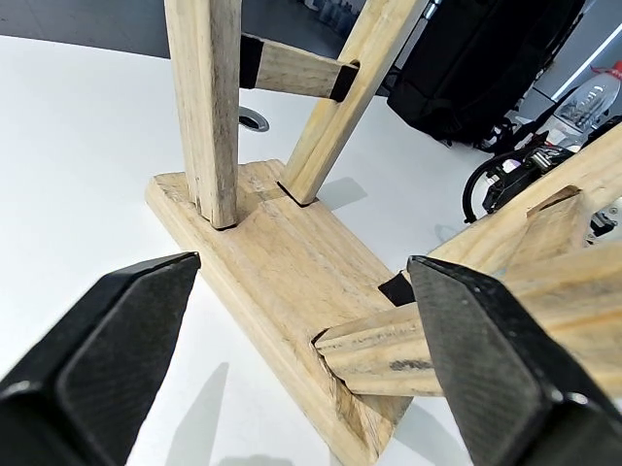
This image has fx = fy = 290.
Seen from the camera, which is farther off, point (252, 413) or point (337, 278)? Point (337, 278).
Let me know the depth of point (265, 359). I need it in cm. 19.1 centimetres.
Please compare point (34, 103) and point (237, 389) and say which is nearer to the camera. Point (237, 389).
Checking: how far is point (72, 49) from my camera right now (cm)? 32.9 centimetres.
